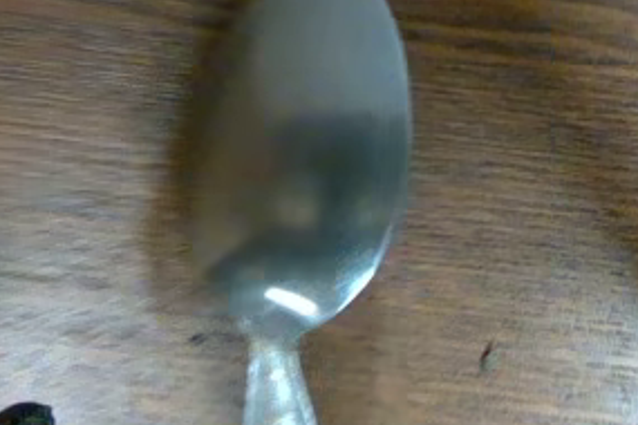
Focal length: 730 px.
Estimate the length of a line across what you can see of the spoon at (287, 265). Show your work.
Physical span ≈ 2.5 cm
Endpoints: (194, 255), (374, 275)
Span in pixels = √((374 − 194)² + (275 − 255)²) = 181 px
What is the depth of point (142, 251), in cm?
10.4
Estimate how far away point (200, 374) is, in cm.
11.3
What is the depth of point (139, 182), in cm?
9.9
